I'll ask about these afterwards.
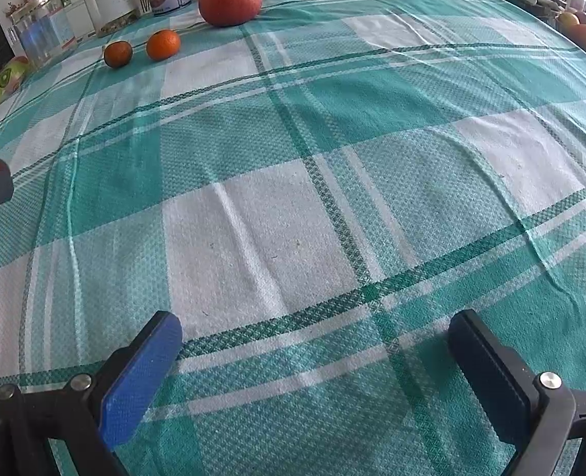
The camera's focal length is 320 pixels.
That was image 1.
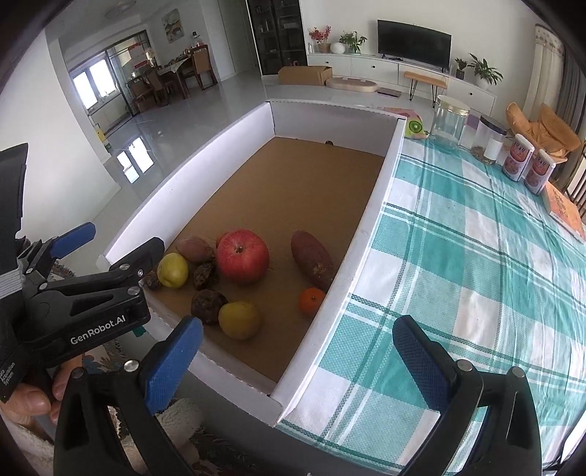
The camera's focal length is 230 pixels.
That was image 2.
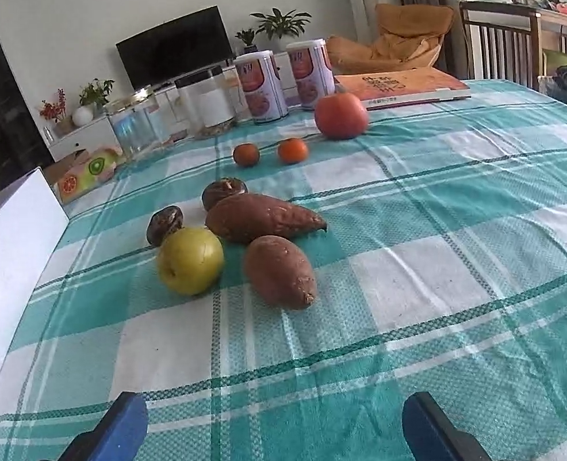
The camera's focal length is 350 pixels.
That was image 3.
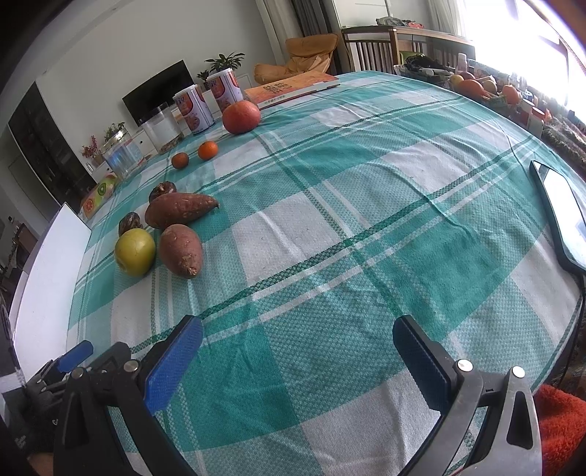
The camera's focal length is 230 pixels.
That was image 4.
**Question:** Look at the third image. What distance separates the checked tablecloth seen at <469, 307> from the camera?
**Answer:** The checked tablecloth seen at <469, 307> sits about 19.0 centimeters away.

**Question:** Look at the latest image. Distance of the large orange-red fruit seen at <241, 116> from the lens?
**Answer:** The large orange-red fruit seen at <241, 116> sits about 32.4 centimeters away.

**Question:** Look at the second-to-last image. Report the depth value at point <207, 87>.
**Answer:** 54.9 centimeters from the camera.

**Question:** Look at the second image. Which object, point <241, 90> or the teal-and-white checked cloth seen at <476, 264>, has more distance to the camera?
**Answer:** Point <241, 90> is further away.

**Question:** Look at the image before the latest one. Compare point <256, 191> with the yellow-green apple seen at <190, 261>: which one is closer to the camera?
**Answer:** Pretty sure it's the yellow-green apple seen at <190, 261>.

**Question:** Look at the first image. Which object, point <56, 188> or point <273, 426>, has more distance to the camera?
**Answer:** It would be point <56, 188>.

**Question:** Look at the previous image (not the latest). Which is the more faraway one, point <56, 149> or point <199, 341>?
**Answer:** Farther: point <56, 149>

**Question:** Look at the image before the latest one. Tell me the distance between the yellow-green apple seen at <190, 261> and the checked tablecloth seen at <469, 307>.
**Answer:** Best guess: 18.4 centimeters.

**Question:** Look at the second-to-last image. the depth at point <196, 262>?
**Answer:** Estimated at 23.9 centimeters.

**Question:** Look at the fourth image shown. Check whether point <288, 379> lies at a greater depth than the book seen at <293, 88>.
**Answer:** No.

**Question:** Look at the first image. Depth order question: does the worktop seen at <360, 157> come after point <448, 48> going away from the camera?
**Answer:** No.

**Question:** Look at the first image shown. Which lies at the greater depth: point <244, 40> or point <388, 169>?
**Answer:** Point <244, 40>, by depth.

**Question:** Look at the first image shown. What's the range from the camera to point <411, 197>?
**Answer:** It's roughly 14.0 centimeters from the lens.

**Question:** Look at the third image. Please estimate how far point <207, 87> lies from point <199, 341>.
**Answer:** Somewhere around 46.3 centimeters.

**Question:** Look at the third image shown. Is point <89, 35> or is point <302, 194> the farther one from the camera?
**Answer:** Point <89, 35> is the more distant one.

